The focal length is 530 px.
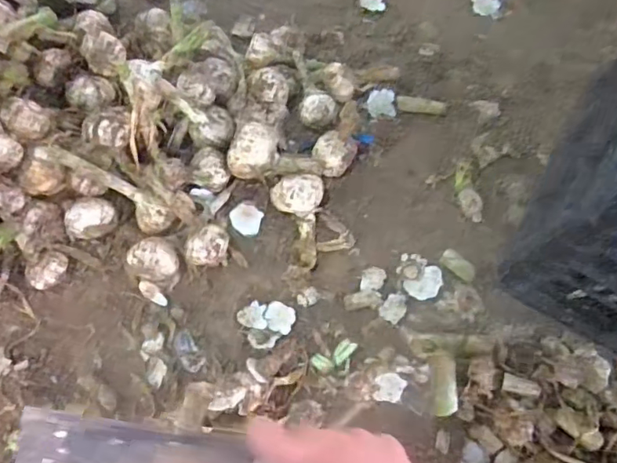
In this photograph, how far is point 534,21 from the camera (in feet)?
2.196

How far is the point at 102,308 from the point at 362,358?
28.0 centimetres

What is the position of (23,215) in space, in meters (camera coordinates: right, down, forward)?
(-0.293, -0.017, 0.524)

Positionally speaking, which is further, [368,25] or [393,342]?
[368,25]

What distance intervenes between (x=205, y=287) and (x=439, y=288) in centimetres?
24.2

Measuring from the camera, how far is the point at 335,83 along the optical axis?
0.592 m

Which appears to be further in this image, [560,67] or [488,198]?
[560,67]

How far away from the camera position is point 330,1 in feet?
2.221

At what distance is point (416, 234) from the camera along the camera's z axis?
57.4 centimetres

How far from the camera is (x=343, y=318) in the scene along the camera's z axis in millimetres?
533

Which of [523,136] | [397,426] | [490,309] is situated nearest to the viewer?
[397,426]

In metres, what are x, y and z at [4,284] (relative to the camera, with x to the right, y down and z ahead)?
(-0.333, 0.058, 0.556)

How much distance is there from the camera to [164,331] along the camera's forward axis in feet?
1.739

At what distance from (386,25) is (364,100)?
12.3 cm

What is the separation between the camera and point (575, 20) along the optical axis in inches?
26.19

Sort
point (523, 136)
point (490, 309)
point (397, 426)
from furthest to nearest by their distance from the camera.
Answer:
1. point (523, 136)
2. point (490, 309)
3. point (397, 426)

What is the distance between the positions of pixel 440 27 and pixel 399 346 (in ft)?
1.322

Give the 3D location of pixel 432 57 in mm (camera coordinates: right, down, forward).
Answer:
(150, -211, 649)

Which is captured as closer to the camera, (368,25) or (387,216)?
(387,216)

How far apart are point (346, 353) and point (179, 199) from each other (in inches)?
9.06

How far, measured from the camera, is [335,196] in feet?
1.927

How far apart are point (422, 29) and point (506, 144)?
0.187 metres

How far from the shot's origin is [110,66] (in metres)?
0.539
